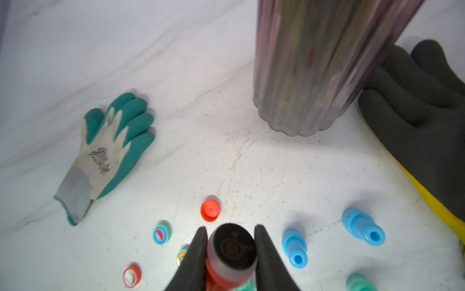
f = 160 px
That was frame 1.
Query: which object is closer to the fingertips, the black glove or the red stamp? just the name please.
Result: the red stamp
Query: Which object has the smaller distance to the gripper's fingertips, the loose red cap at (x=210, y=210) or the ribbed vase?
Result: the ribbed vase
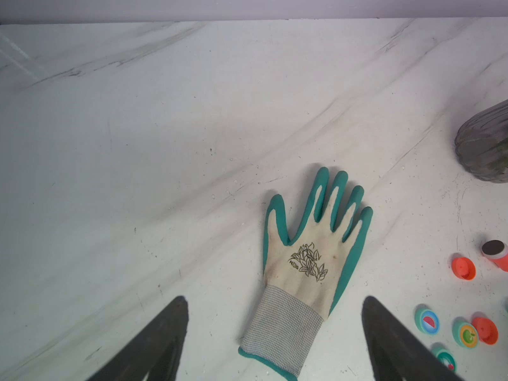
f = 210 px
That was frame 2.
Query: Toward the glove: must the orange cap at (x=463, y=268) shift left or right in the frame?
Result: left
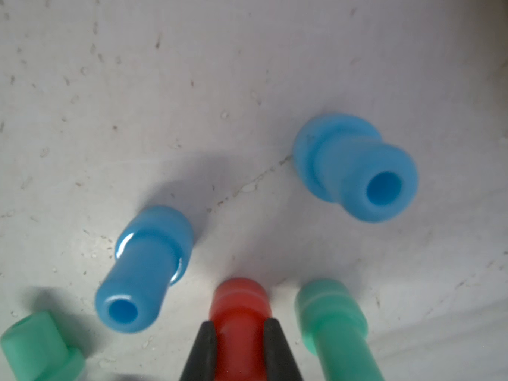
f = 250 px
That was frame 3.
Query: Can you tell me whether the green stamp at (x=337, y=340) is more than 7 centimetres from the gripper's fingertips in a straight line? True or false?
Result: false
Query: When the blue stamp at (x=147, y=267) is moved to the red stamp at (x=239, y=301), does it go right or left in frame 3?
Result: right
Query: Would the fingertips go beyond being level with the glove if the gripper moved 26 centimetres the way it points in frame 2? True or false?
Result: true
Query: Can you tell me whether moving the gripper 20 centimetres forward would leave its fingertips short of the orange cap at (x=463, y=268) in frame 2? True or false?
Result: false
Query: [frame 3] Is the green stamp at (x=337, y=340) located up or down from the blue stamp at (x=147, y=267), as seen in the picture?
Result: down
